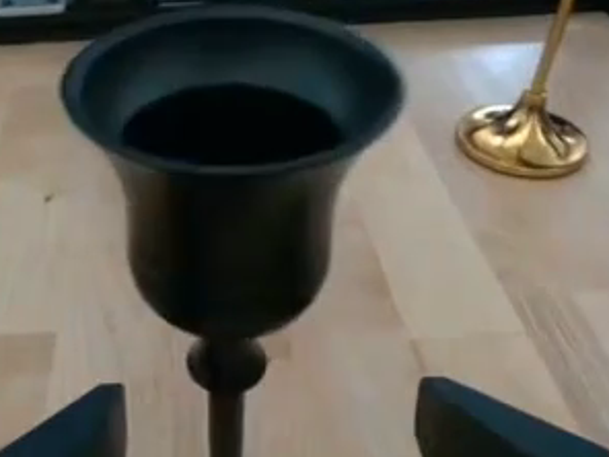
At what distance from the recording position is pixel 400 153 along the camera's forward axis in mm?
373

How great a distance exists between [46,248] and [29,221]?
0.023 meters

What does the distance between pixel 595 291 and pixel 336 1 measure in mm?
291

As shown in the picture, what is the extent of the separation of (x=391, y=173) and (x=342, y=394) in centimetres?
14.7

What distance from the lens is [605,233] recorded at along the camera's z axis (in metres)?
0.330

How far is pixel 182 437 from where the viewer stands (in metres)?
0.224

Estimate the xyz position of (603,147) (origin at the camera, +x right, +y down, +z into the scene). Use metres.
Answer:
(0.159, -0.042, 0.390)

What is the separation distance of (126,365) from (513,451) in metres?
0.191

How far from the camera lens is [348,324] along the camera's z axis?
272mm

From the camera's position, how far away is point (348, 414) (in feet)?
0.779

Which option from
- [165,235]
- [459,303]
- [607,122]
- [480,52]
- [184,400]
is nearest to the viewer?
[165,235]

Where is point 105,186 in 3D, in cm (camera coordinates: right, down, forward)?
(-10.3, -2.2, 33.6)

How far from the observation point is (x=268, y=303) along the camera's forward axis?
0.071m

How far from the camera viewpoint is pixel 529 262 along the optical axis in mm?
311

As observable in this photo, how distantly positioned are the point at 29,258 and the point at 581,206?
0.263 meters

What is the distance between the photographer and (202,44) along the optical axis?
7.9 cm

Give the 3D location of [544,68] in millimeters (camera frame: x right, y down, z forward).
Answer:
(118, -79, 364)

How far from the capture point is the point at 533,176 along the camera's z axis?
1.190ft

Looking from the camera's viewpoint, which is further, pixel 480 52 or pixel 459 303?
pixel 480 52

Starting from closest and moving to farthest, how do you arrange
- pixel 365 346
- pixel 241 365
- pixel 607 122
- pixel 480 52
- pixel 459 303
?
1. pixel 241 365
2. pixel 365 346
3. pixel 459 303
4. pixel 607 122
5. pixel 480 52

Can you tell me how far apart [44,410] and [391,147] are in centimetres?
23.3

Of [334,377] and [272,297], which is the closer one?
[272,297]

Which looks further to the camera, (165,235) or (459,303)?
(459,303)
